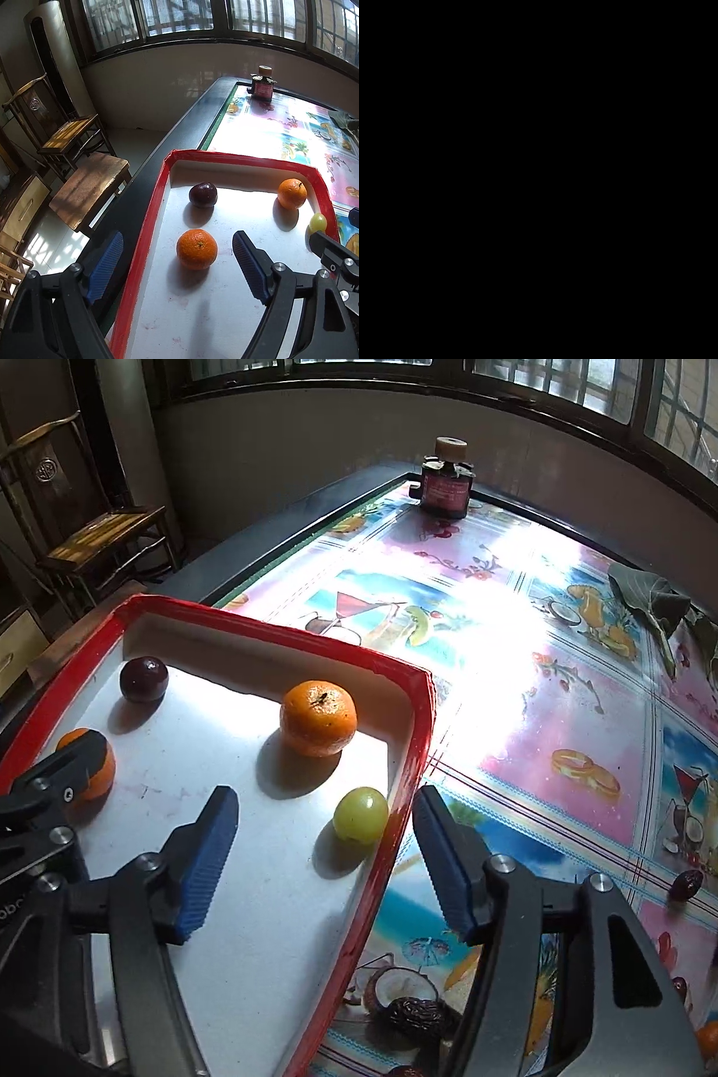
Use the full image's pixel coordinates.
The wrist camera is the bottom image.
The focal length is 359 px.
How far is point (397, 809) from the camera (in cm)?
14.7
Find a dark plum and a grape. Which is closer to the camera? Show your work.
Dark plum: pixel (144, 680), depth ~ 18.4 cm
Grape: pixel (360, 814), depth ~ 14.5 cm
Compare the depths: 14.5 < 18.4
Closer to the camera: grape
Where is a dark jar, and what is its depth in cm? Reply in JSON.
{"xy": [445, 480], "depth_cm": 31.1}
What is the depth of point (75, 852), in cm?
7.2
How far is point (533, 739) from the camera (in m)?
0.183
